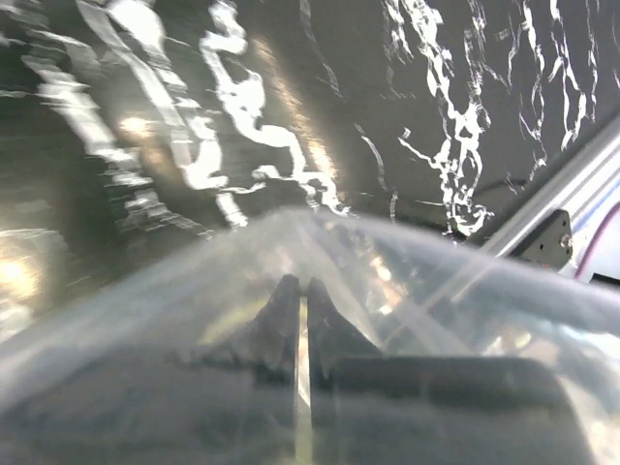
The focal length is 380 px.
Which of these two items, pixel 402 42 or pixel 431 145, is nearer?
pixel 402 42

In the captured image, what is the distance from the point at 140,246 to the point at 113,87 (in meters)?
0.081

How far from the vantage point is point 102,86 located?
0.580ft

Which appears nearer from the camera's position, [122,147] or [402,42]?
[122,147]

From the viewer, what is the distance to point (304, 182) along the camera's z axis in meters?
0.243

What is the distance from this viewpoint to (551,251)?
39.8 cm

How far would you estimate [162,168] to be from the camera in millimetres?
199

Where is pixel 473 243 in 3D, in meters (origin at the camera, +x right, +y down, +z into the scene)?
(0.150, 0.007, 0.348)

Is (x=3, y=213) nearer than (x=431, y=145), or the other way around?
(x=3, y=213)

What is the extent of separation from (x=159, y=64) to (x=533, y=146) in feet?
1.080

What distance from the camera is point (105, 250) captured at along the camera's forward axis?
196mm

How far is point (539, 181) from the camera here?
0.375m

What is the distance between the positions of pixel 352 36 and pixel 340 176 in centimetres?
8.7

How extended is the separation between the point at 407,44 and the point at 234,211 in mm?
162

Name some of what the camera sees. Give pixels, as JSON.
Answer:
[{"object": "clear film", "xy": [417, 281]}]

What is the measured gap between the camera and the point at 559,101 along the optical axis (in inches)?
13.91

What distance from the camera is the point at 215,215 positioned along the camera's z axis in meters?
0.220

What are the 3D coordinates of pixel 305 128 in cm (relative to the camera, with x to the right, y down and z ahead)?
(-0.4, -6.7, 23.4)
